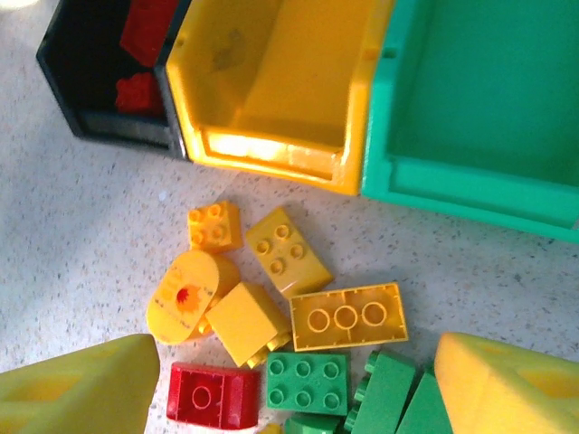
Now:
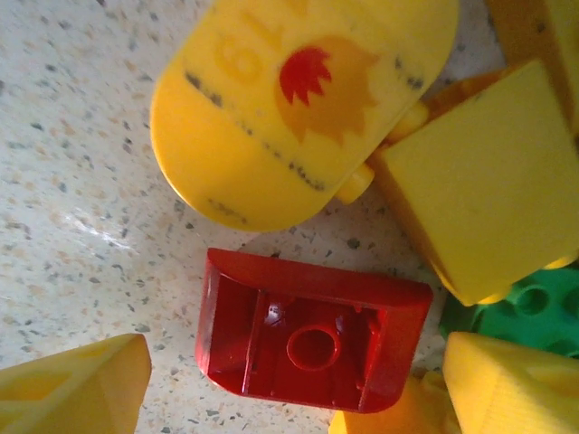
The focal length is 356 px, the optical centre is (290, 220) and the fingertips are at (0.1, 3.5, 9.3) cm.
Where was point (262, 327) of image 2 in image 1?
[181, 387]
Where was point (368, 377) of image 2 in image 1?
[221, 410]
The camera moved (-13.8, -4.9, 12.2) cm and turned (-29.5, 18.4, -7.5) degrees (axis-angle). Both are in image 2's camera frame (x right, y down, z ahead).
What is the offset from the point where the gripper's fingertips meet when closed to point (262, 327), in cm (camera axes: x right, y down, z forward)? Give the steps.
Same point in image 1: (181, 387)
Lens distortion: small
With the camera's turn undone = (181, 387) rotated by (29.5, -18.4, 7.5) degrees = (42, 178)
Disparity in x = 42 − 262 = -220 px
Pixels from centre = 42 − 290 = -248 px
Depth = (focal length × move right − pixels from centre × move ahead) ÷ disparity = (356 × (-13.8) − (-248) × 12.2) ÷ (-220) = (-4912.8 − (-3025.6)) ÷ (-220) = -1887.2 ÷ (-220) = 8.6 cm
Right of the camera = (x − centre x) × depth ÷ focal length = (262 − 290) × 8.6 ÷ 356 = -0.7 cm
Down from the camera = (y − centre y) × depth ÷ focal length = (327 − 220) × 8.6 ÷ 356 = 2.6 cm
From the fingertips = (right, down, depth) − fingertips = (-0.7, 2.6, 8.6) − (0.1, 3.5, 9.3) = (-0.8, -0.9, -0.7) cm
Between the fingers? maybe
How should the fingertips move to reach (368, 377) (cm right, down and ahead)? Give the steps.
Same point in image 1: (221, 410)
Lens distortion: small
With the camera's turn undone = (221, 410) rotated by (29.5, -18.4, 7.5) degrees = (92, 202)
Disparity in x = 92 − 368 = -276 px
Pixels from centre = 92 − 290 = -198 px
Depth = (focal length × move right − pixels from centre × move ahead) ÷ disparity = (356 × (-13.8) − (-198) × 12.2) ÷ (-276) = (-4912.8 − (-2415.6)) ÷ (-276) = -2497.2 ÷ (-276) = 9.0 cm
Right of the camera = (x − centre x) × depth ÷ focal length = (368 − 290) × 9.0 ÷ 356 = 2.0 cm
Down from the camera = (y − centre y) × depth ÷ focal length = (377 − 220) × 9.0 ÷ 356 = 4.0 cm
From the fingertips = (right, down, depth) − fingertips = (2.0, 4.0, 9.0) − (0.1, 3.5, 9.3) = (1.9, 0.5, -0.3) cm
Between the fingers? yes
